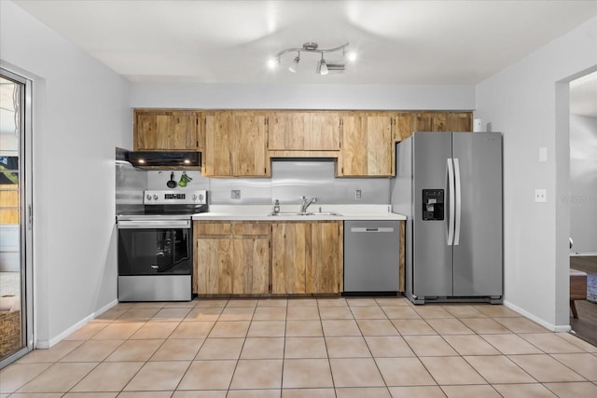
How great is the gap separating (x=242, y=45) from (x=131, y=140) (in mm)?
1925

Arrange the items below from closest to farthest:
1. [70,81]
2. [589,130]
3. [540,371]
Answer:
1. [540,371]
2. [70,81]
3. [589,130]

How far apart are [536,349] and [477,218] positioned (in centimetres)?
138

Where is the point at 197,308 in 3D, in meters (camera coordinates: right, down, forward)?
(-1.02, 1.11, 3.75)

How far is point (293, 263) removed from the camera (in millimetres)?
4039

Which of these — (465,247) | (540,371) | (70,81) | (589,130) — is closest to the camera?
(540,371)

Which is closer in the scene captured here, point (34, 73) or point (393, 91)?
point (34, 73)

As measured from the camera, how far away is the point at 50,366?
2.50 m

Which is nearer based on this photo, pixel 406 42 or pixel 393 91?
pixel 406 42

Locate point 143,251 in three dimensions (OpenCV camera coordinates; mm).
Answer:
(-1643, 553, 3932)

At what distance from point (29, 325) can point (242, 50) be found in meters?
2.75

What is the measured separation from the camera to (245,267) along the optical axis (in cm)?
402

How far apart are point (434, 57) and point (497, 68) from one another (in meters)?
0.83

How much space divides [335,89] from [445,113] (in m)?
1.35

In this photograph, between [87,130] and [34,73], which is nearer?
[34,73]

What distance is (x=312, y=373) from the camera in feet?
7.80

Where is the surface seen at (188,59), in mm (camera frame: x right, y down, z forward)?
(-1042, -1331, 3535)

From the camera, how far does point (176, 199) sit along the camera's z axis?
4.59 m

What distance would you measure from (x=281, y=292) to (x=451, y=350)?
1.87m

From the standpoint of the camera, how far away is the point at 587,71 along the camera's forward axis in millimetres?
2820

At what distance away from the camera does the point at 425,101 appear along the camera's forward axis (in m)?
4.38

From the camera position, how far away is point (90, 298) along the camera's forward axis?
3.40 m

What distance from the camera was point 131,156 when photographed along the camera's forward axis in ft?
13.5
